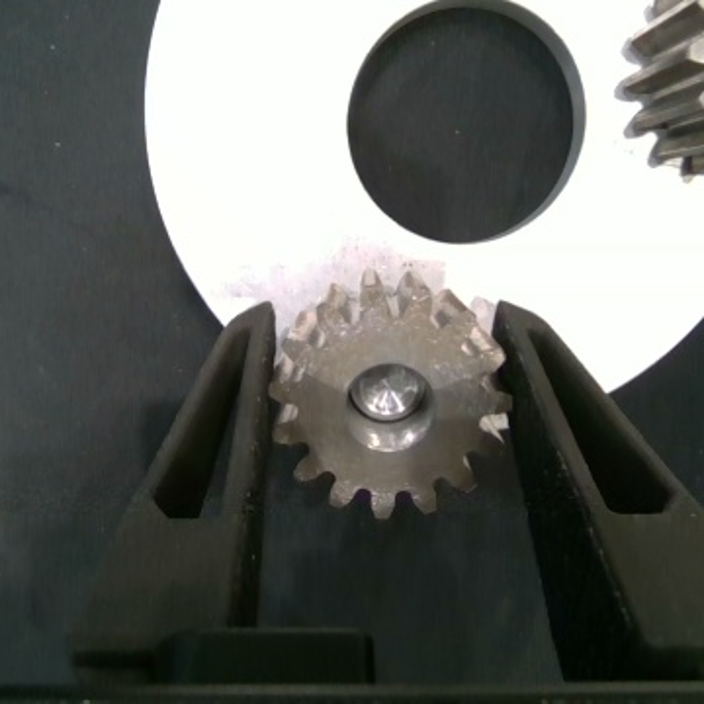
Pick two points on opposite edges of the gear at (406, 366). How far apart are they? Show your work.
Actual size ~ 4.0 cm
Endpoints: (331, 494), (449, 294)
Size in pixels = sqrt((449 - 331)**2 + (494 - 294)**2) = 232 px
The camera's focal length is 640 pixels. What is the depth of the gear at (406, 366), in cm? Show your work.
Depth = focal length * actual size / size in pixels = 640 * 4.0 / 232 = 11.0 cm
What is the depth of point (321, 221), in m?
0.137
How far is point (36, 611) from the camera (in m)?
0.168
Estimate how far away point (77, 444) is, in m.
0.158
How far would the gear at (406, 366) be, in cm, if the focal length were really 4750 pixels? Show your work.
Depth = focal length * actual size / size in pixels = 4750 * 4.0 / 232 = 81.9 cm
